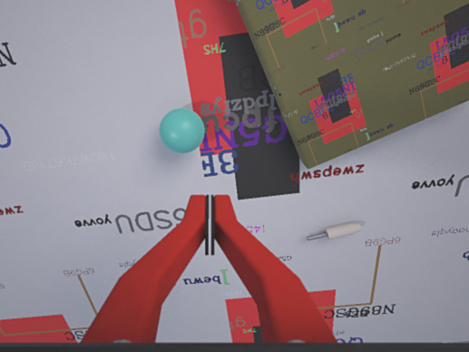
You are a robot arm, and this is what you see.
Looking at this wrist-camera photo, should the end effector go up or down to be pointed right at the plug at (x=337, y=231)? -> down
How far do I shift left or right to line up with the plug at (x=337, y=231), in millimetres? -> 112 mm right
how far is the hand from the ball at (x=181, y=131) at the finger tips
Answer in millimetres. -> 59 mm
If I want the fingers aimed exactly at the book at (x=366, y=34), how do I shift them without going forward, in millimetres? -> 96 mm right and 80 mm up
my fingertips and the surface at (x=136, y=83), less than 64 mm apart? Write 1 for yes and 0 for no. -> 0
